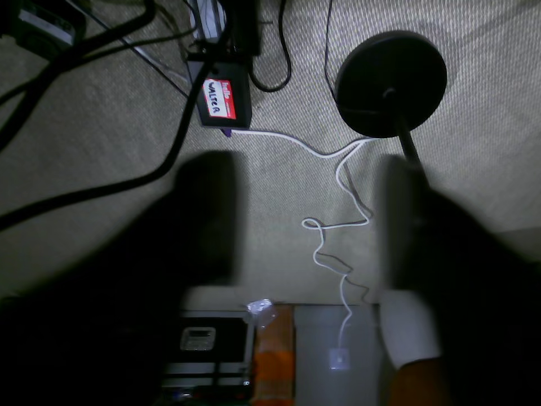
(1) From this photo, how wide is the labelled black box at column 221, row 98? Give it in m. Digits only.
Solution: 0.096
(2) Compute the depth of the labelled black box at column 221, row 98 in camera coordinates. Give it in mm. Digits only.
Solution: 581
